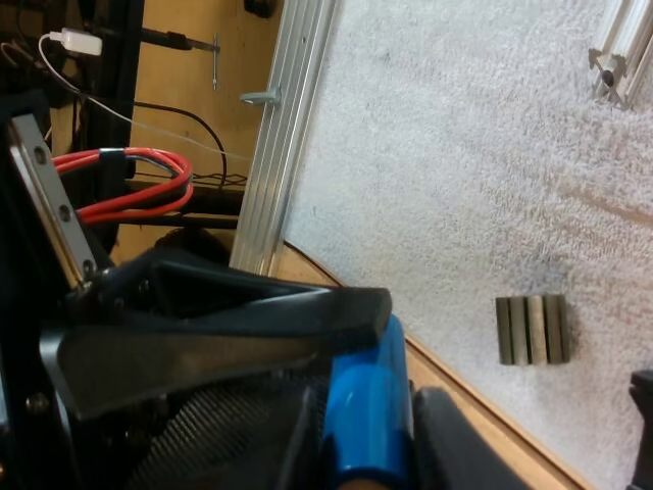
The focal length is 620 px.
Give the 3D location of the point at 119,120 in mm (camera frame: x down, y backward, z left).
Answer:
(-225, -1048, 359)

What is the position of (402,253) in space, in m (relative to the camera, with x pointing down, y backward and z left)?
(-0.001, -0.505, -0.056)

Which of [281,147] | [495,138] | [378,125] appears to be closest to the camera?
[495,138]

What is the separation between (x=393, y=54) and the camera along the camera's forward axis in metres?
0.52

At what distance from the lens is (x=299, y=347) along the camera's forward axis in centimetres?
14.0

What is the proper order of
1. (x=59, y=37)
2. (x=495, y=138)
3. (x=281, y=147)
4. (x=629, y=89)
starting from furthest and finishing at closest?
(x=59, y=37), (x=281, y=147), (x=495, y=138), (x=629, y=89)

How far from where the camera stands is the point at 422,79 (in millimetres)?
490

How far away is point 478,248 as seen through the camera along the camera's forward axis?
0.44 meters

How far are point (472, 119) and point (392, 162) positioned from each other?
0.300 feet

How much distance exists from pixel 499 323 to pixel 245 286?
0.24m

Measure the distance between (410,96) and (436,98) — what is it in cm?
3.1

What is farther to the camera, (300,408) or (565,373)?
(565,373)

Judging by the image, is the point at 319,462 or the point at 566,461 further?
the point at 566,461

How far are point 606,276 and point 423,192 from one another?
16.5 centimetres

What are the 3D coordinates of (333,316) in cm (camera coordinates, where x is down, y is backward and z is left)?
(1.5, -14.7, 0.0)

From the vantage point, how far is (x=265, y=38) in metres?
1.99

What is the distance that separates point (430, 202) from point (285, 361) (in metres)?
0.35

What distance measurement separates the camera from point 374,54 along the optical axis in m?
0.54

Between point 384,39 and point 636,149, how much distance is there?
0.26 m

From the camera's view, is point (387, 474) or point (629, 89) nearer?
point (387, 474)

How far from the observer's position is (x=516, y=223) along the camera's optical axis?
410 mm

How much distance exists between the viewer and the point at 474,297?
438mm

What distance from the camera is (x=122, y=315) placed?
5.85 inches
